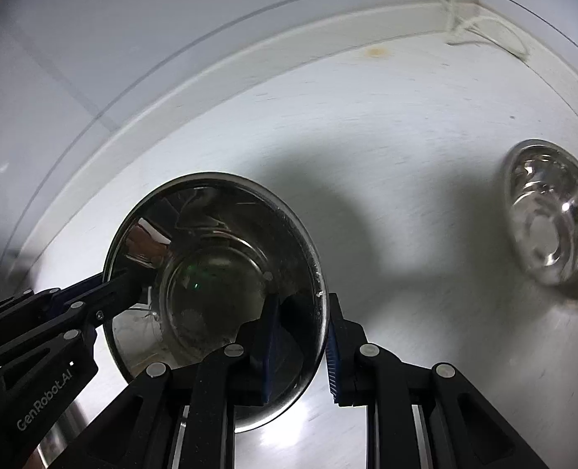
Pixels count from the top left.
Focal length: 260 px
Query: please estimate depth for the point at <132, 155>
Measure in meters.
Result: around 0.257 meters
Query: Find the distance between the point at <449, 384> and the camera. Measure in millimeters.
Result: around 56 millimeters
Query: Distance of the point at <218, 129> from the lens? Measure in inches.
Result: around 9.0 inches
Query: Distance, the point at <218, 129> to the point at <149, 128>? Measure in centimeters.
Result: around 8.8 centimeters
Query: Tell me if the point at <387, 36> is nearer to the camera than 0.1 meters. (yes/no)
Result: no
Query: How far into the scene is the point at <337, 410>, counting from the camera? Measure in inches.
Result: around 4.5 inches
